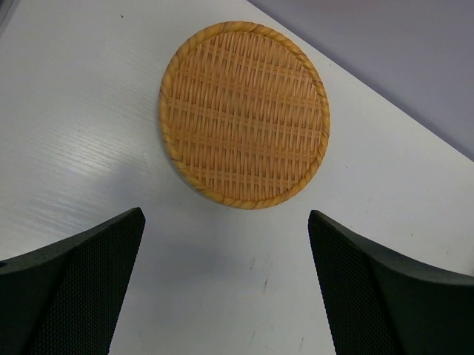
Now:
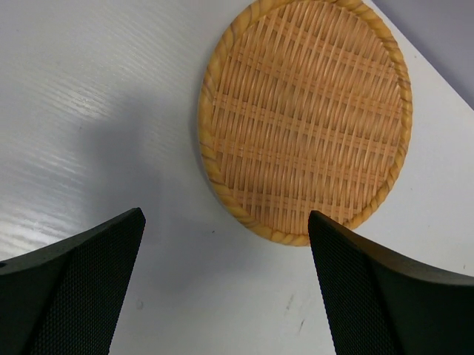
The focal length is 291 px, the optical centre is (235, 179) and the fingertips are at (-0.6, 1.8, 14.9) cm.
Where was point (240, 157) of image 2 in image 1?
[193, 143]
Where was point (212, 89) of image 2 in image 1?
[166, 95]
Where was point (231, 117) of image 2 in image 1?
[184, 114]
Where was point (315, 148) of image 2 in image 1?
[255, 136]
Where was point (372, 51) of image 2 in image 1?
[288, 62]
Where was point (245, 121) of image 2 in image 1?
[195, 117]
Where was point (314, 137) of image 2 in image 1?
[253, 127]
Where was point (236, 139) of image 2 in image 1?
[189, 130]
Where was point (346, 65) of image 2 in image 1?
[270, 73]
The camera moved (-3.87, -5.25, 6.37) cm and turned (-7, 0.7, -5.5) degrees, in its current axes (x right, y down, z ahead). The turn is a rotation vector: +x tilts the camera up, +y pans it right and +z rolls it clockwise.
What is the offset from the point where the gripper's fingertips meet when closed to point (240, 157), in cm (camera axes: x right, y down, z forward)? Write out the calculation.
Match in image 1: (193, 143)
Lens distortion: small
Corrected for the turn = (193, 143) rotated by (7, -0.7, 5.5) degrees = (194, 102)
Disparity in y = 102 - 157 = -55 px
Pixels from centre = 102 - 179 = -77 px
Depth = (focal length · move down - pixels from centre · move ahead) / disparity = (291 · (-5.25) - (-77) · 6.37) / (-55) = (-1527.75 - (-490.49)) / (-55) = -1037.26 / (-55) = 18.9 cm
Right of the camera = (x - centre x) · depth / focal length = (240 - 235) · 18.9 / 291 = 0.3 cm
Down from the camera = (y - centre y) · depth / focal length = (157 - 179) · 18.9 / 291 = -1.4 cm
Offset = (right, down, depth) - fingertips = (0.3, -1.4, 18.9) - (-0.6, 1.8, 14.9) = (0.9, -3.2, 4.0) cm
Between the fingers? no
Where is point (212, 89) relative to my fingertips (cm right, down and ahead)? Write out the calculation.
Match in image 1: (166, 95)
Lens distortion: small
Corrected for the turn = (166, 95) rotated by (7, -0.7, 5.5) degrees = (170, 48)
Disparity in x = 170 - 212 = -42 px
Pixels from centre = 170 - 235 = -65 px
Depth = (focal length · move right - pixels from centre · move ahead) / disparity = (291 · (-3.87) - (-65) · 6.37) / (-42) = (-1126.17 - (-414.05)) / (-42) = -712.12 / (-42) = 17.0 cm
Right of the camera = (x - centre x) · depth / focal length = (212 - 235) · 17.0 / 291 = -1.3 cm
Down from the camera = (y - centre y) · depth / focal length = (89 - 179) · 17.0 / 291 = -5.3 cm
Offset = (right, down, depth) - fingertips = (-1.3, -5.3, 17.0) - (-0.6, 1.8, 14.9) = (-0.7, -7.1, 2.1) cm
Between the fingers? no
